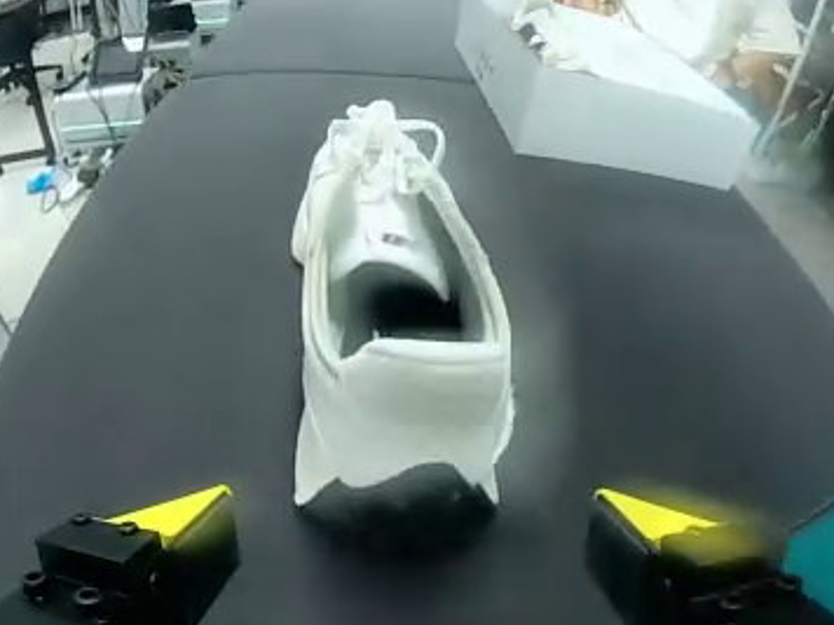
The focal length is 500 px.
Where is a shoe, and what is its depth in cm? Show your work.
Position in the image: (401, 300)
Endpoints: (303, 304), (502, 302)
Size in the image = sqrt((502 - 303)^2 + (304 - 302)^2) = 199 px
True size ≈ 7.9 cm
Depth = focal length * true size / size in the image = 500 * 7.9 / 199 = 19.8 cm
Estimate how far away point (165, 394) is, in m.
0.24
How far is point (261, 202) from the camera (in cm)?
36.0
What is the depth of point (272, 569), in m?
0.19
